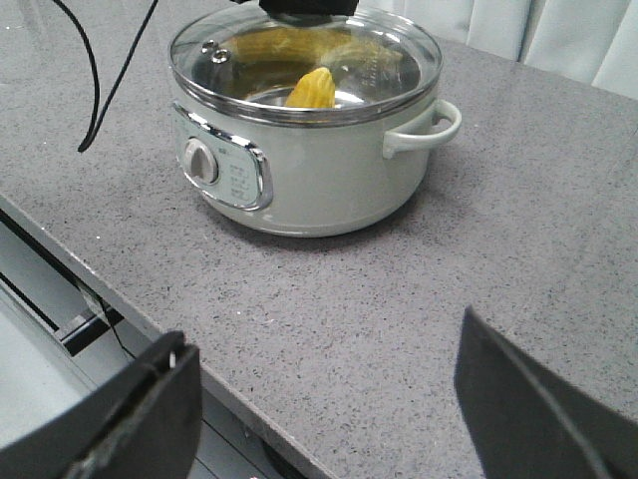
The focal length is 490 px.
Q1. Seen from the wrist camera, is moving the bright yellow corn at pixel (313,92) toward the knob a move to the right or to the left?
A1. left

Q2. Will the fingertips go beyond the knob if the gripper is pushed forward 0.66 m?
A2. yes

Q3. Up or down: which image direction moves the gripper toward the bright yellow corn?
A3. up

